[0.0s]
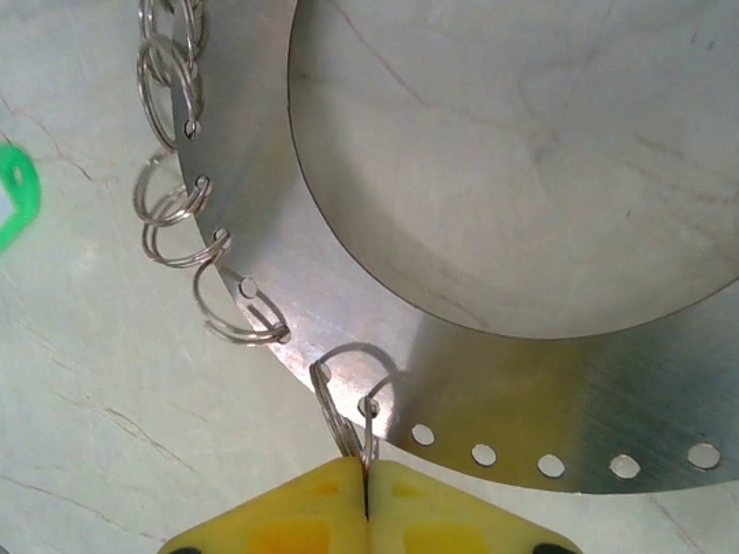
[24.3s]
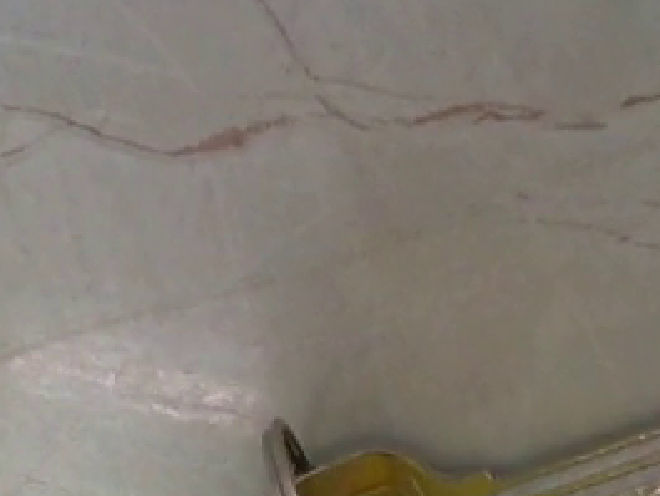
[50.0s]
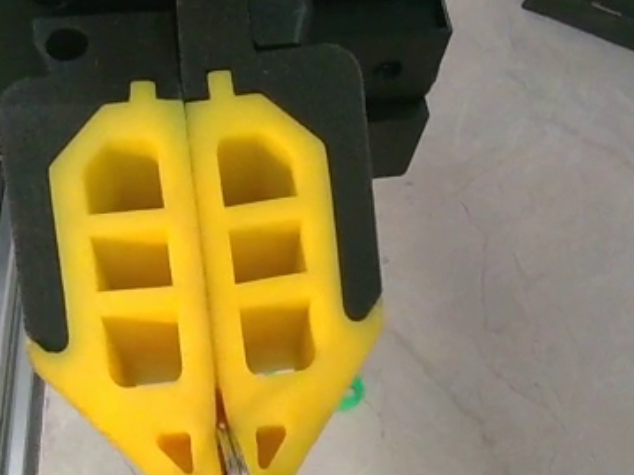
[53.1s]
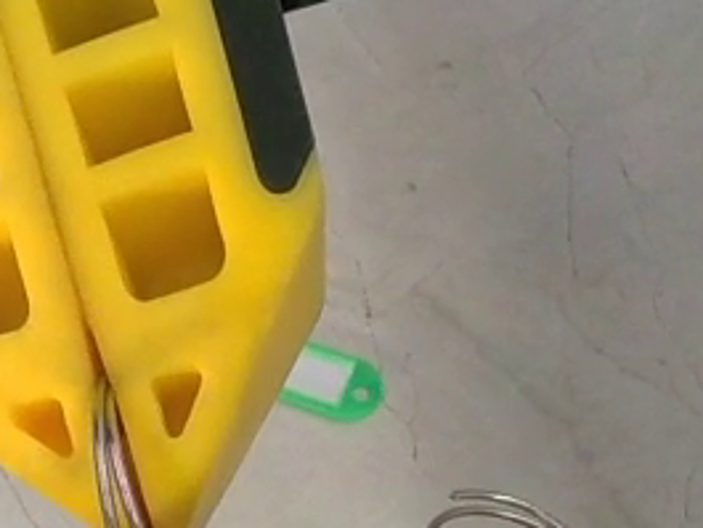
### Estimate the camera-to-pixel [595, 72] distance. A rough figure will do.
0.40 m from the camera.

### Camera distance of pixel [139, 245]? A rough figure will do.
Approximately 0.10 m.

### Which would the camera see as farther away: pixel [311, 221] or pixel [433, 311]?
I'd go with pixel [433, 311].

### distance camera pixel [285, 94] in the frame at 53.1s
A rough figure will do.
Estimated at 0.10 m.

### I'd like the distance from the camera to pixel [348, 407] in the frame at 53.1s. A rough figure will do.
Its depth is about 0.32 m.

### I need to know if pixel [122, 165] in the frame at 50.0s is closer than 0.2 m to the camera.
yes

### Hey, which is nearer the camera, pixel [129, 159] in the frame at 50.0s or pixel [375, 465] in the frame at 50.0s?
That's pixel [129, 159] in the frame at 50.0s.

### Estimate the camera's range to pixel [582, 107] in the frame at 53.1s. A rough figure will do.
0.39 m from the camera.

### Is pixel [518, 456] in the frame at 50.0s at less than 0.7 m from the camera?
yes

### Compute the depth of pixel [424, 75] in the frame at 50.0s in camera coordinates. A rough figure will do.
About 0.14 m from the camera.

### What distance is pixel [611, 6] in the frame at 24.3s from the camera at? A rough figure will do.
That's 0.08 m.

